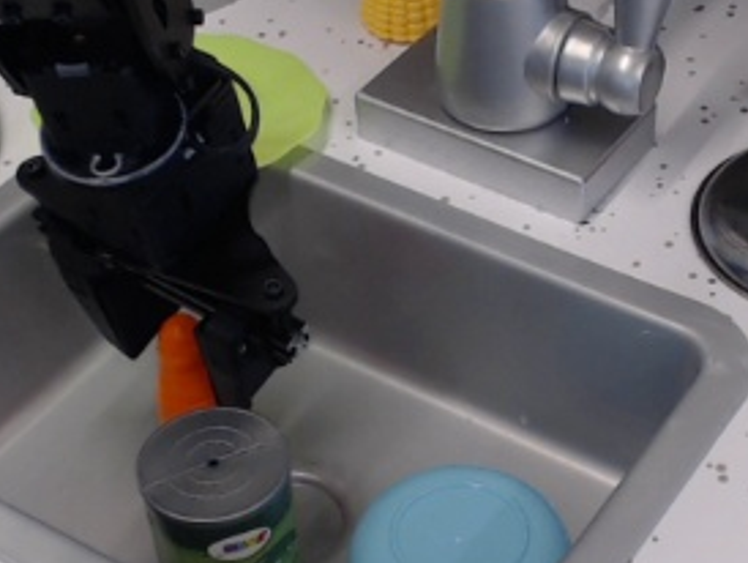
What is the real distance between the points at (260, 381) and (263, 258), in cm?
6.2
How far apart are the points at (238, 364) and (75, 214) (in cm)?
6.6
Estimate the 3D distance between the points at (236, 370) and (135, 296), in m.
0.063
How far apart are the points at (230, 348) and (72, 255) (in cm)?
6.2
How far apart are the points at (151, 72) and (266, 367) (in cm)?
12.3
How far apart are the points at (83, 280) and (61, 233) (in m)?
0.016
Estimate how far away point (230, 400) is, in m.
0.525
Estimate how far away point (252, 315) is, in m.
0.492
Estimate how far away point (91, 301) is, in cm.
52.5
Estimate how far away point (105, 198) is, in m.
0.467
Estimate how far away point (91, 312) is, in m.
0.534
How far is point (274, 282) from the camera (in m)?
0.479
